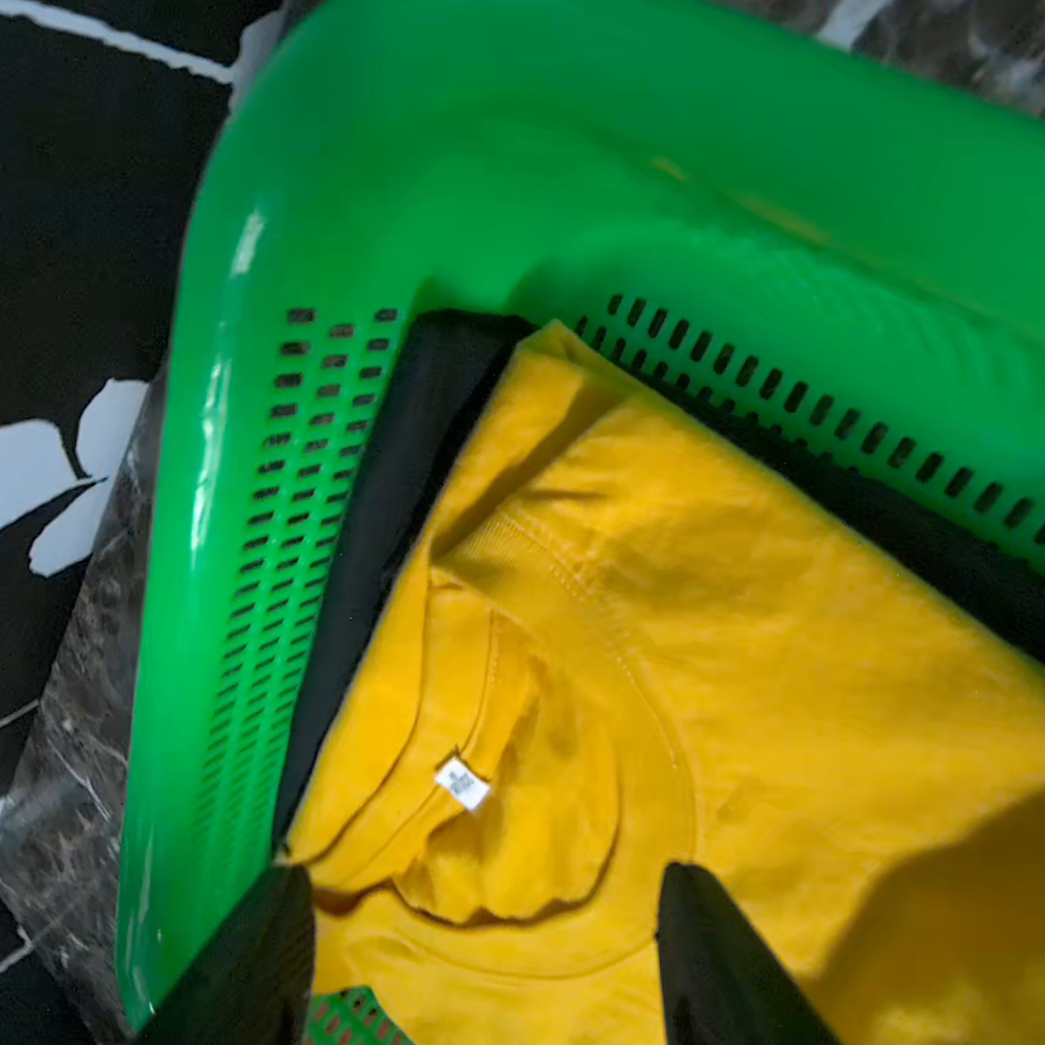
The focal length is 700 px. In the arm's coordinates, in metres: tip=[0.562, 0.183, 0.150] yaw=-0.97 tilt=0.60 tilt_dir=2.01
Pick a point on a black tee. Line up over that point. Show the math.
Black tee: pixel (404, 470)
Spot straight below the gripper: (689, 599)
Offset right in the picture ≈ -0.073 m
Offset up in the picture ≈ 0.020 m
Picture right, in the arm's axes = (cos(yaw), sin(yaw)) = (cos(-0.97), sin(-0.97)) = (0.565, -0.825)
Picture up, in the arm's axes = (-sin(yaw), cos(yaw)) = (0.825, 0.565)
Move = offset right * picture right + offset up * picture up = -0.073 * (0.565, -0.825) + 0.020 * (0.825, 0.565) = (-0.025, 0.072) m
Target = tip + move = (0.562, 0.183) + (-0.025, 0.072) = (0.537, 0.255) m
Length of the move = sqrt((-0.025)^2 + 0.072^2) = 0.076 m
Already lined up (within 0.02 m)? 0.076 >= 0.02, so no
